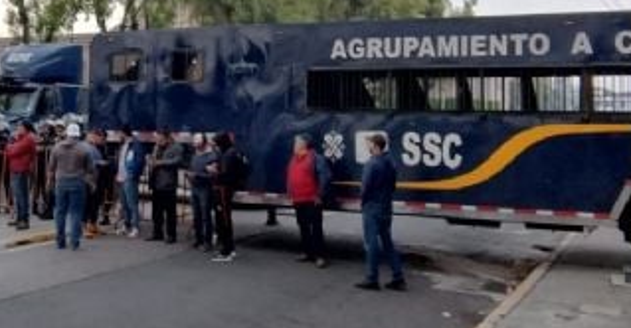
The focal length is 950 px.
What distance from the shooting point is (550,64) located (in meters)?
12.9

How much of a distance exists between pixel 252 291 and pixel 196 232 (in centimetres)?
323

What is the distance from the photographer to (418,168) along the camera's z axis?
534 inches

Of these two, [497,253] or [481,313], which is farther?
[497,253]

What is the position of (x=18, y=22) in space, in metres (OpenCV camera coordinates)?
(-11.20, -5.31, 34.45)

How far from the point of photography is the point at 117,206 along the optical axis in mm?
16235

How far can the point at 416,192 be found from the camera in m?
13.6

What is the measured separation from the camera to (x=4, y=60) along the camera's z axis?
23.9 metres

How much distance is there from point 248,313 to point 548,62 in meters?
5.70

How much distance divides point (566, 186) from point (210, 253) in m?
4.91

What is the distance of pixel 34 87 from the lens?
902 inches

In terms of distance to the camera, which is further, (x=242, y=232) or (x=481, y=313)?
(x=242, y=232)

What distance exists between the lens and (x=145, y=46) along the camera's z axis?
610 inches

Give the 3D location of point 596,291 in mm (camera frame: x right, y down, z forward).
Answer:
(3152, 1421, 11398)

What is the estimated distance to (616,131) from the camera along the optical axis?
12776 millimetres

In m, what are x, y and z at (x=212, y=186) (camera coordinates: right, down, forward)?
(-1.49, 0.32, 13.59)

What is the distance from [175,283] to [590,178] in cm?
561

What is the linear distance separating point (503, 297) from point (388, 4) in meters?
44.6

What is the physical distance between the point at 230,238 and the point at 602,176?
503 cm

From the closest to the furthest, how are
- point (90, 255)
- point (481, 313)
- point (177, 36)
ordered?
point (481, 313) → point (90, 255) → point (177, 36)

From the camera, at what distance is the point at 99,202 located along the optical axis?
50.8 ft

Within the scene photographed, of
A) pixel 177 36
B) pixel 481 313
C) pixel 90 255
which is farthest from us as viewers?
pixel 177 36
